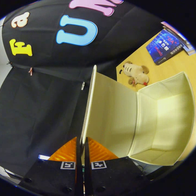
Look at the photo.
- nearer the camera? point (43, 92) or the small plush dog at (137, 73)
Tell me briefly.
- The small plush dog at (137, 73), by the look of it.
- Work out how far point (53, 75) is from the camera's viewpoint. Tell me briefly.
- 94.2 cm from the camera.
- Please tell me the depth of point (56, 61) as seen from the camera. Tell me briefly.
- Point (56, 61) sits about 80.2 cm away.
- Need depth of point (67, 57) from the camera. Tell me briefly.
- I'd estimate 75.5 cm.
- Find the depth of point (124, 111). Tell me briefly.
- About 24.0 cm.
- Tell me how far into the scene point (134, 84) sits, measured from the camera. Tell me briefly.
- Roughly 54.7 cm from the viewpoint.
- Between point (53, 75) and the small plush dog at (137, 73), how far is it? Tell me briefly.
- Best guess: 89.4 cm.
